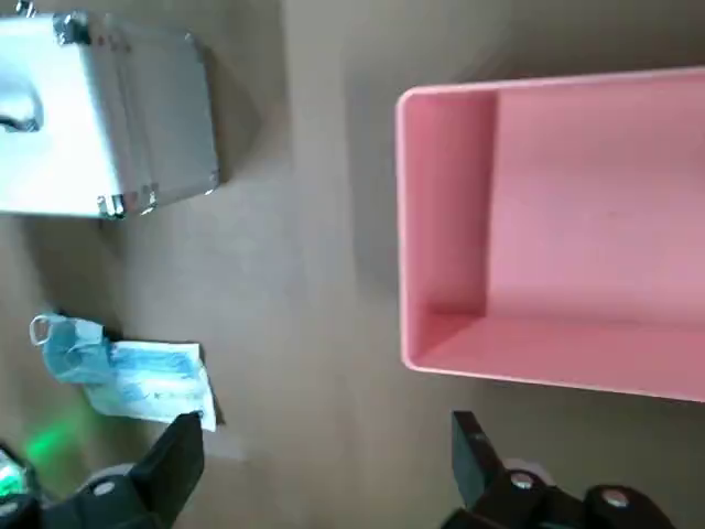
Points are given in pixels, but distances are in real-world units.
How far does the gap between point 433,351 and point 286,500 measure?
413 millimetres

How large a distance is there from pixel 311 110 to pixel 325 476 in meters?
0.492

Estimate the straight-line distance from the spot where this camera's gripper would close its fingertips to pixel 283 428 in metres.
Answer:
0.485

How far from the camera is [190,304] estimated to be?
0.572 m

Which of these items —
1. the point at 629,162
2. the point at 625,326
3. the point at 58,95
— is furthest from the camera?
the point at 625,326

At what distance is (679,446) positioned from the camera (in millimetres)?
442

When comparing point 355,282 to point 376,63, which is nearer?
point 376,63

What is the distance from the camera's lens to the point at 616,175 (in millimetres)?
373

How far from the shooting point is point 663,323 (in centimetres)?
40.4

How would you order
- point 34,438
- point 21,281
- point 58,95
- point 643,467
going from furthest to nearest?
point 34,438 > point 21,281 > point 643,467 > point 58,95

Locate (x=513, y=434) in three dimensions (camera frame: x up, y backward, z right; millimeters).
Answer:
(-197, -495, 187)

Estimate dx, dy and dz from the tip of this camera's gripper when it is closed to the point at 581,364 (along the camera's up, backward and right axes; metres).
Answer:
(-0.031, -0.215, 0.207)

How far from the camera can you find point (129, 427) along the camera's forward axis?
70.5cm

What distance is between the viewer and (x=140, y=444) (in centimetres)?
71.3

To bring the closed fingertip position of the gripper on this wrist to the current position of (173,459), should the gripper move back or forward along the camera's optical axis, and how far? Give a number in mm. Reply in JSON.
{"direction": "back", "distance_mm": 41}

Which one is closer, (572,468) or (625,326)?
(625,326)

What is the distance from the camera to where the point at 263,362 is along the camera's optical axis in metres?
0.568

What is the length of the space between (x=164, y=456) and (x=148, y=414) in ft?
2.148

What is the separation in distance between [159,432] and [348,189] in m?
0.524

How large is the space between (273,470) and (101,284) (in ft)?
1.213

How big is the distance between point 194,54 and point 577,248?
1.392ft

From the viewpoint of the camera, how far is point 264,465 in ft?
2.093

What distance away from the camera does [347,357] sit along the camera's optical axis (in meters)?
0.526

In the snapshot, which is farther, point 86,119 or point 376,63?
point 376,63

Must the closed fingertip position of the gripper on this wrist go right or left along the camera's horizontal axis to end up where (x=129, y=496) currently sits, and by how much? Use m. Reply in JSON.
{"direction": "left", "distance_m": 0.040}

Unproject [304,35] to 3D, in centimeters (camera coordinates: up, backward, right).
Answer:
(22.4, -41.1, -4.8)

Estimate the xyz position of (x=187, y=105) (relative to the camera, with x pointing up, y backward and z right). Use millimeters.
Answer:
(161, -425, -166)
